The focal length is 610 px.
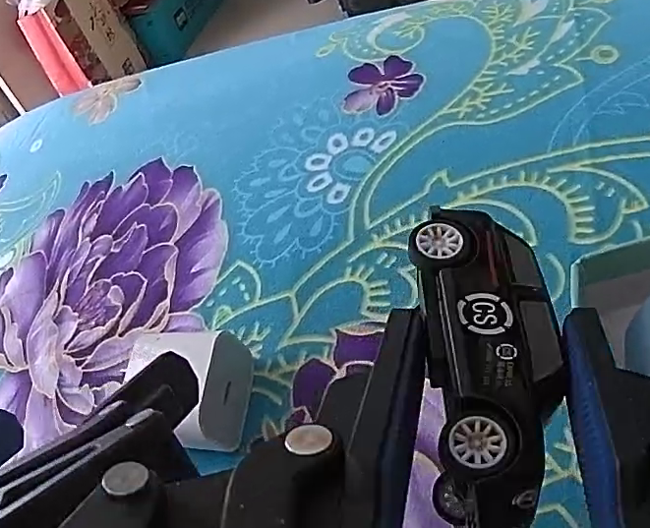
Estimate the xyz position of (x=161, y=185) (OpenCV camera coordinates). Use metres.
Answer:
(-0.095, -0.042, 0.336)

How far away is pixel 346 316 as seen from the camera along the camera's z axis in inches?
9.01

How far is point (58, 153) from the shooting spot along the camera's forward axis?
1.403 ft

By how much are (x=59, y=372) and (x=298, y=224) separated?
0.14 metres

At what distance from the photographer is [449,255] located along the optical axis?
0.12 m

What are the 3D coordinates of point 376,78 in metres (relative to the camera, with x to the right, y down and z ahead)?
(0.025, -0.096, 0.301)

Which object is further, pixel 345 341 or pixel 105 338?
pixel 105 338

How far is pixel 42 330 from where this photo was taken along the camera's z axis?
0.31 metres

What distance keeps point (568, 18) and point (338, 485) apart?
0.27m

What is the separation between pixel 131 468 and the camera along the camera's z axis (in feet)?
0.27

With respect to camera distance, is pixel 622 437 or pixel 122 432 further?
pixel 122 432

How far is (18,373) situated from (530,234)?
0.27 metres

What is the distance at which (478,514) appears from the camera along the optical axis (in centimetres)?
9.8

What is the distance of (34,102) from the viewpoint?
4.564ft

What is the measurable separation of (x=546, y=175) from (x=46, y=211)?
1.061ft

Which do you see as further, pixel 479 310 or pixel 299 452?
pixel 479 310

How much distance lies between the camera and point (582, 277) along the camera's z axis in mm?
164
